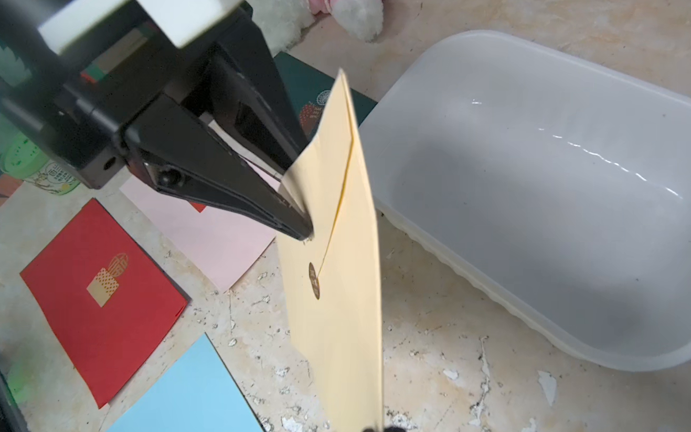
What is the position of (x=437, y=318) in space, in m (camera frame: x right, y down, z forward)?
(0.072, 0.074, 0.259)

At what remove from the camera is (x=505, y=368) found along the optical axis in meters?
0.229

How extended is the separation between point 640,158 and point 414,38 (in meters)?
0.250

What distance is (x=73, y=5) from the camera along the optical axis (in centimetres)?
12.8

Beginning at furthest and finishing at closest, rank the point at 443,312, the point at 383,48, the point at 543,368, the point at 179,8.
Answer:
the point at 383,48 > the point at 443,312 > the point at 543,368 > the point at 179,8

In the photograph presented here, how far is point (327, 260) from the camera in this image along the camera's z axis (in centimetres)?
13.2

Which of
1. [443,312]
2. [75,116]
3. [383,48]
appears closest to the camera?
[75,116]

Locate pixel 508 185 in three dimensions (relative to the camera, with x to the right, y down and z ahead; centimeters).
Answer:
(13.7, -2.3, 28.8)

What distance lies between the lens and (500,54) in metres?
0.288

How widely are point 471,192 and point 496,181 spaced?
2.2 cm

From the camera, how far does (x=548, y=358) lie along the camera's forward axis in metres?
0.223

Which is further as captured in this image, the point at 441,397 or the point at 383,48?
the point at 383,48

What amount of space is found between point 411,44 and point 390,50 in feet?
0.079

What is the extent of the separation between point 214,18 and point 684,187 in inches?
12.36

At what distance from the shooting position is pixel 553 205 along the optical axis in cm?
26.8

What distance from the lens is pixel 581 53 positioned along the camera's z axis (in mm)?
323

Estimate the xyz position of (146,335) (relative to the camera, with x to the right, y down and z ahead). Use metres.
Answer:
(-0.188, 0.108, 0.345)

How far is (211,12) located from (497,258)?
0.246 m

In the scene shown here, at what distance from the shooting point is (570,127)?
282mm

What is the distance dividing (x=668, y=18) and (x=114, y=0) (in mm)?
423

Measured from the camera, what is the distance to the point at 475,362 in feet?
0.778

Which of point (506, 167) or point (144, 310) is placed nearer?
point (506, 167)

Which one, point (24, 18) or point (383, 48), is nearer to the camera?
point (24, 18)
